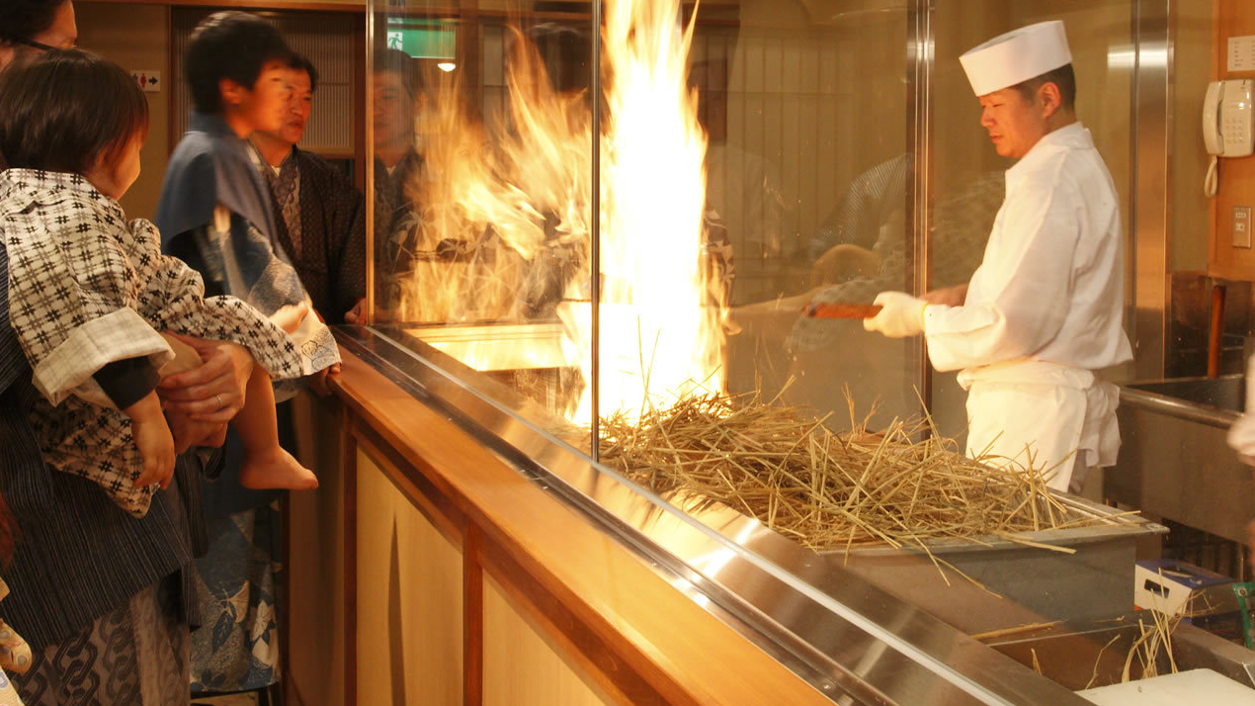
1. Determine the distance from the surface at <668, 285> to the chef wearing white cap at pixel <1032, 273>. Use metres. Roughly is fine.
1.5 metres
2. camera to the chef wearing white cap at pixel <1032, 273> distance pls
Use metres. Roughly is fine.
3.4 metres
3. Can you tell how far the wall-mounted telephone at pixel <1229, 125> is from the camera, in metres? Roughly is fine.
2.5 metres
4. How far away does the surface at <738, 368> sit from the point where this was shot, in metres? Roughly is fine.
4.6 metres
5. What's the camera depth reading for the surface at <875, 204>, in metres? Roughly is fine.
4.0 metres
